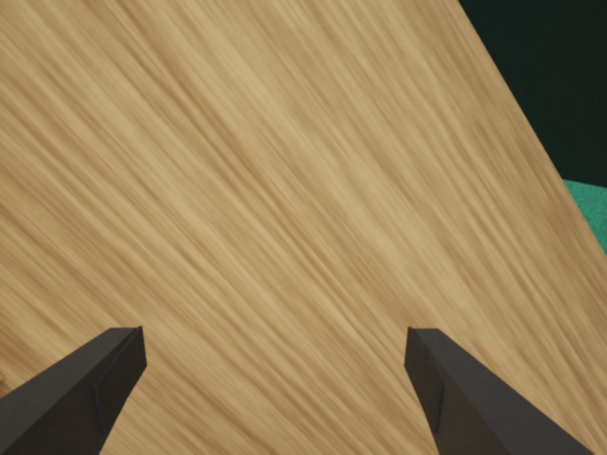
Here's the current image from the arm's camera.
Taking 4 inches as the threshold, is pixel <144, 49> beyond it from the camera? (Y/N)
Y
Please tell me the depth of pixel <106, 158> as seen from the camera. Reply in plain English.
The z-distance from the camera to pixel <106, 158> is 6.5 inches.
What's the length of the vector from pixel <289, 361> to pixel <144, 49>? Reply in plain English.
Measured point to point, pixel <289, 361> and pixel <144, 49> are 6.5 inches apart.
